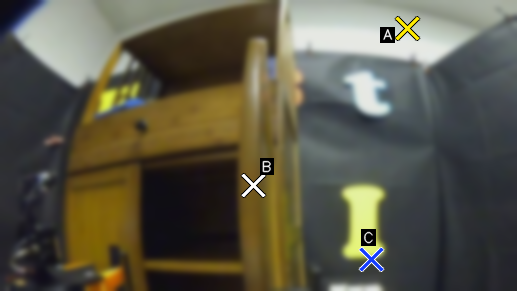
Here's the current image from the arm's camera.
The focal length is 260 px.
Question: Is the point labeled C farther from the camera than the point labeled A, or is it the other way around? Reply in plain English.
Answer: Out of the point labeled C and the point labeled A, the one further from the camera is the point labeled A.

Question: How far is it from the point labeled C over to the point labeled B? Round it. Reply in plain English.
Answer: The vector from the point labeled C to the point labeled B has a length of 0.99 m.

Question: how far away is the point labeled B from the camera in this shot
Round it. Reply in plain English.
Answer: Seen from the camera, the point labeled B lies at a depth of 0.14 m.

